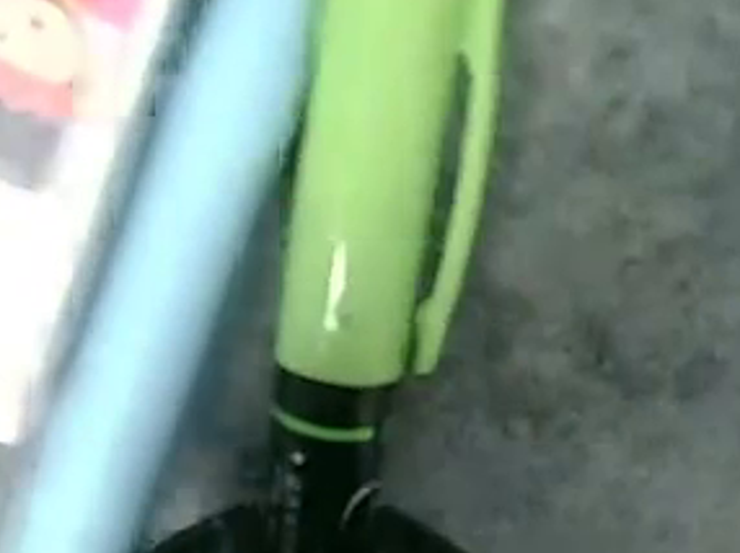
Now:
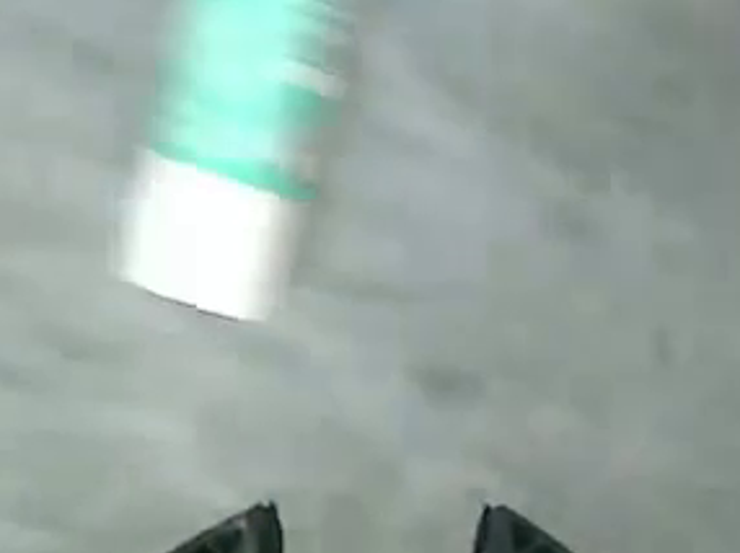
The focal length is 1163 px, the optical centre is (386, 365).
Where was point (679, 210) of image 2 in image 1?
out of view
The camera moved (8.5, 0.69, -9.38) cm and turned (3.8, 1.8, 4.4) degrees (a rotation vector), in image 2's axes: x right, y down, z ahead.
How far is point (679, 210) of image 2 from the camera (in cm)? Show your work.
In image 1: out of view, so can't triangulate
Depth ≈ 20.6 cm
